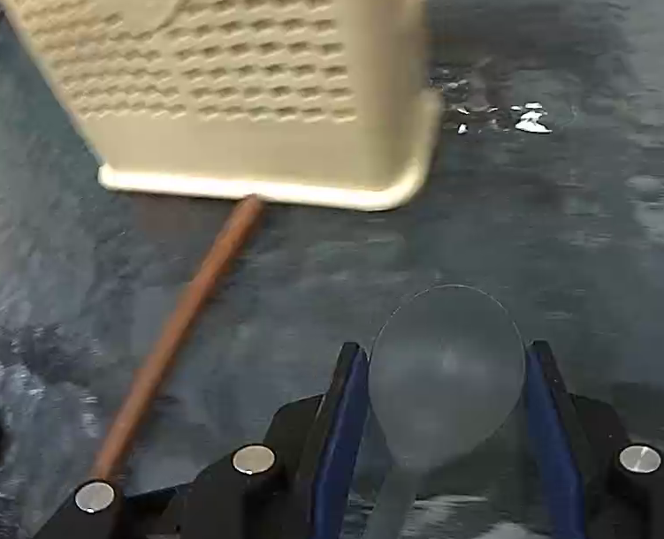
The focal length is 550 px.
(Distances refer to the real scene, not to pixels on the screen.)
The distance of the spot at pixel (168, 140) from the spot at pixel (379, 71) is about 82mm.
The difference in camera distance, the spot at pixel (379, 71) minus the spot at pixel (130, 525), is 61mm.
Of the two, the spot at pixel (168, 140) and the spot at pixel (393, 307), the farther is the spot at pixel (168, 140).
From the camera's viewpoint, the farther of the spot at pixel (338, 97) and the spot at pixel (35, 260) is the spot at pixel (35, 260).
